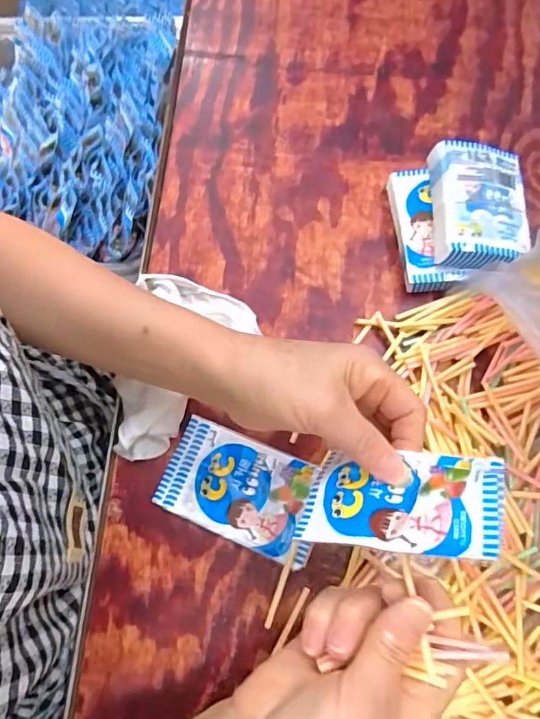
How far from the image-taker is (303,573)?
13.94 inches

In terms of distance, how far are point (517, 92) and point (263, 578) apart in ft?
1.632

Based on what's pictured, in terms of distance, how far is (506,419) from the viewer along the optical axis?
0.375m

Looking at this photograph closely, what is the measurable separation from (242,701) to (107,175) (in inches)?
18.69

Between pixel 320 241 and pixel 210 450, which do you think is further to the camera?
pixel 320 241

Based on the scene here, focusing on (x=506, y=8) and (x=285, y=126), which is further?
(x=506, y=8)

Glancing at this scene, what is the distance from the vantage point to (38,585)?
0.216 m

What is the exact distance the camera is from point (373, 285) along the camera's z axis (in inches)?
16.77

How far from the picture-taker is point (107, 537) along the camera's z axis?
1.192ft

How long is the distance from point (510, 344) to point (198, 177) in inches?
11.81

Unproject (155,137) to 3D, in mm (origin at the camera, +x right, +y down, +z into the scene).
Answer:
(-120, -233, 537)

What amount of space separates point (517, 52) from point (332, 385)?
17.63 inches

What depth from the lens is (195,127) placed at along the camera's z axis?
47.6 centimetres

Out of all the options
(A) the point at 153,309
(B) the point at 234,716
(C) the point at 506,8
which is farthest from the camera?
(C) the point at 506,8

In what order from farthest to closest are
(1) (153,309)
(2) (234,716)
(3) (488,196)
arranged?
(3) (488,196), (1) (153,309), (2) (234,716)

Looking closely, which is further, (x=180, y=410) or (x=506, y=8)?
(x=506, y=8)

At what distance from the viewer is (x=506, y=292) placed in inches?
13.11

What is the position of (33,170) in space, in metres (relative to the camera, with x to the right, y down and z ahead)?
(-0.250, -0.199, 0.539)

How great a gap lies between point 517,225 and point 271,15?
0.335m

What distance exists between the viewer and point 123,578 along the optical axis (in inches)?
13.97

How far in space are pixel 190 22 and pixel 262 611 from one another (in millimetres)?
556

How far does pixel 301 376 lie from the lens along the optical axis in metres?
0.271

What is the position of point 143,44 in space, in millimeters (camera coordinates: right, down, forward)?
(-145, -362, 587)
